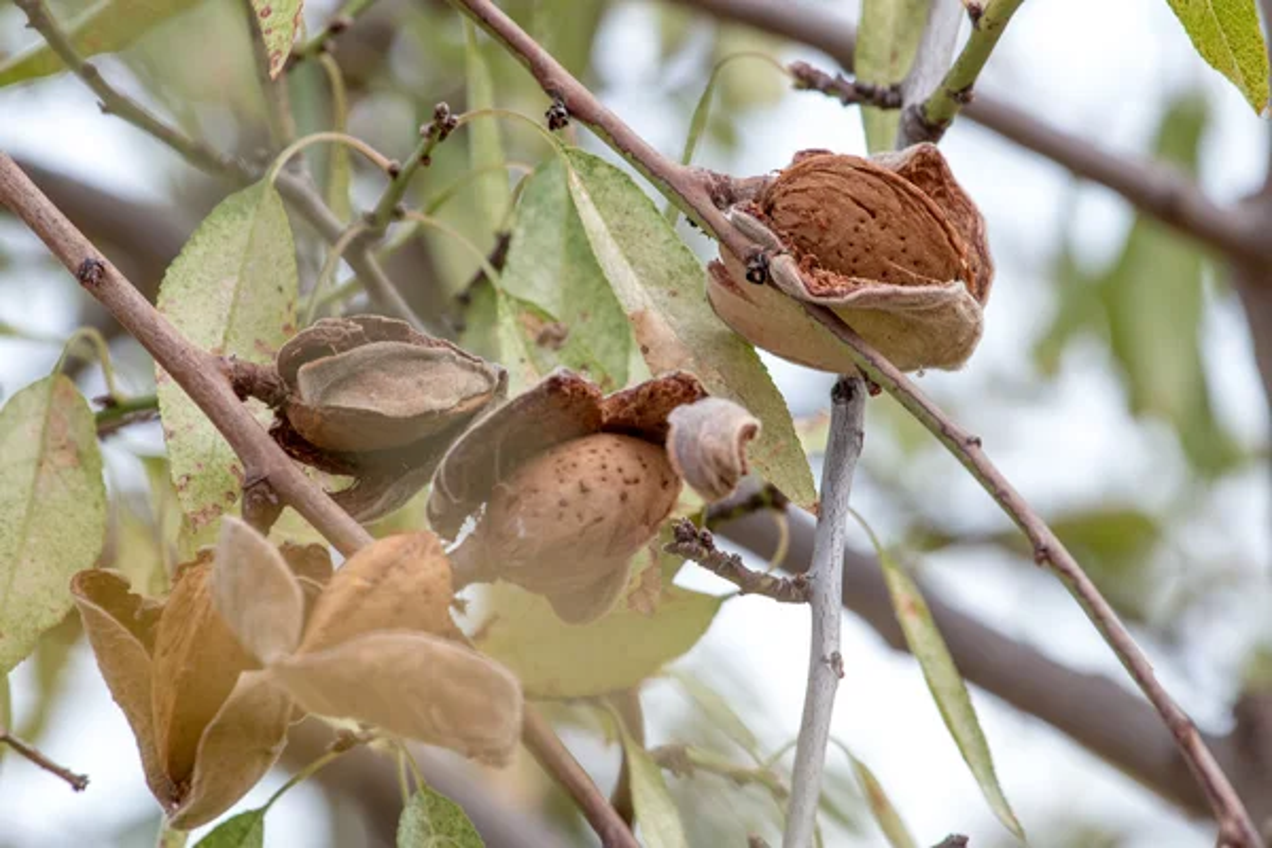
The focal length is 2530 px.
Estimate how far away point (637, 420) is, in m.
0.33
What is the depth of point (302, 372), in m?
0.34
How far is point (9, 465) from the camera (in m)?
0.40
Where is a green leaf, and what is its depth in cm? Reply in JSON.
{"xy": [683, 314], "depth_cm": 37.6}
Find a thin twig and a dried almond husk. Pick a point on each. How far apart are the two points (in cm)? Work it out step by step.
Thin twig: pixel (734, 567), depth ≈ 35.6 cm
Dried almond husk: pixel (863, 261), depth ≈ 36.0 cm
Gap in the image plane ≈ 4.7 cm
Depth gap = 36.0 - 35.6 = 0.4 cm
Total distance = √(gap in the image plane² + depth gap²) = √(4.7² + 0.4²) = 4.7 cm
